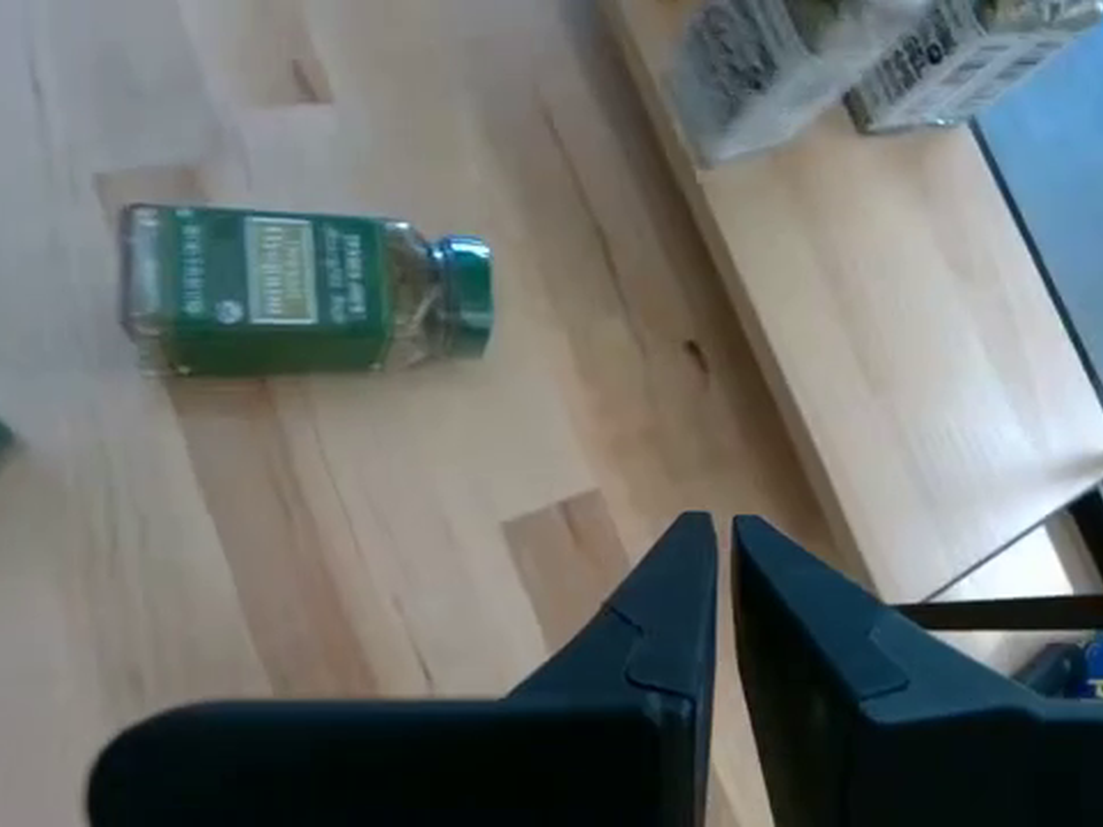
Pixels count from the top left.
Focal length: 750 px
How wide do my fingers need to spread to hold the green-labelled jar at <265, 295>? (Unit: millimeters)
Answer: 51 mm
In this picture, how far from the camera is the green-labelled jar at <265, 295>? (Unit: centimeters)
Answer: 22.2 cm
